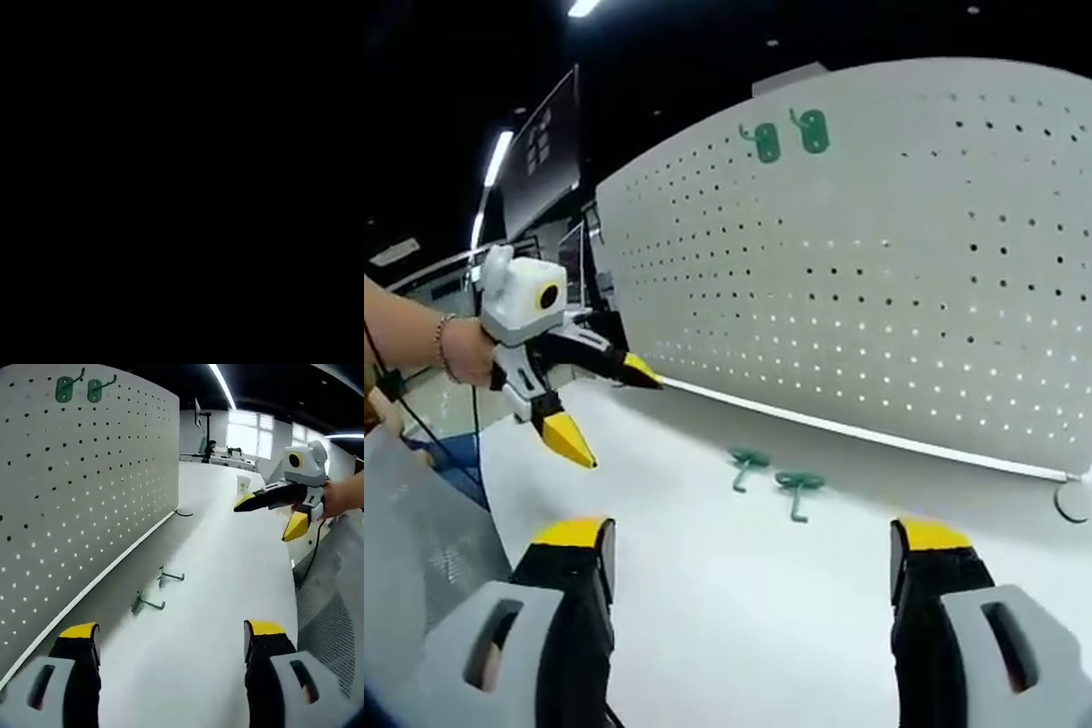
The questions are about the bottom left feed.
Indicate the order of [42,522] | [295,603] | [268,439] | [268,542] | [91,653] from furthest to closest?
[268,439]
[268,542]
[295,603]
[42,522]
[91,653]

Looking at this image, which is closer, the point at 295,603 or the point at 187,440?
the point at 295,603

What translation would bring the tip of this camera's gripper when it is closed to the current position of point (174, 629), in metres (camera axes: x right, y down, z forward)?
(0.003, 0.061, 0.077)

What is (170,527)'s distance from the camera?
1.387 feet

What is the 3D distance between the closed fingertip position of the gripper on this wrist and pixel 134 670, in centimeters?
11.0

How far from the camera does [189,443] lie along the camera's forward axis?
4371mm

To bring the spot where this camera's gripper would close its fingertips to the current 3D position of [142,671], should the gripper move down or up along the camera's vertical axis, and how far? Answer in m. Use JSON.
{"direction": "down", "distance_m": 0.098}

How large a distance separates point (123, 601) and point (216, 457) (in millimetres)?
3920

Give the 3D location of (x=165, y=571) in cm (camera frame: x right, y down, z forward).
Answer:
(-3.0, 4.7, 29.2)

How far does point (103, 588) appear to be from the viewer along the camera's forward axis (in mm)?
247

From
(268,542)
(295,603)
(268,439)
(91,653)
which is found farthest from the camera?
(268,439)

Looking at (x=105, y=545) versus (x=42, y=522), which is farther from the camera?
(x=105, y=545)

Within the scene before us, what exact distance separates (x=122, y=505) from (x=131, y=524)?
5.3cm

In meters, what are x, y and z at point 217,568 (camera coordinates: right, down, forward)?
(0.070, 0.043, 0.304)

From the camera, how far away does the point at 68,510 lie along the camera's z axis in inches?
6.68

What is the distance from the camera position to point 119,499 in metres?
0.26

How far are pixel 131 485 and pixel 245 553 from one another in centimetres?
28.1

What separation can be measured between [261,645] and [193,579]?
21.3 centimetres

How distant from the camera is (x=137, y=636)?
186mm

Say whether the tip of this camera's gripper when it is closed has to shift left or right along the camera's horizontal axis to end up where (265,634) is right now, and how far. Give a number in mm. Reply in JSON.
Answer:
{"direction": "right", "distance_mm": 63}

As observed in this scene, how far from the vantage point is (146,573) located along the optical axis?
28.6cm

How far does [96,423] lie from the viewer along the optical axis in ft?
0.51

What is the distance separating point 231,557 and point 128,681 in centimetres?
29.5

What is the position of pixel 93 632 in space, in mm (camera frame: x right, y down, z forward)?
(-56, 56, 81)

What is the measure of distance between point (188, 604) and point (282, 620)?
0.533ft

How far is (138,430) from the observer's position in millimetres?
237

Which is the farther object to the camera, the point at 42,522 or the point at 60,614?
the point at 60,614
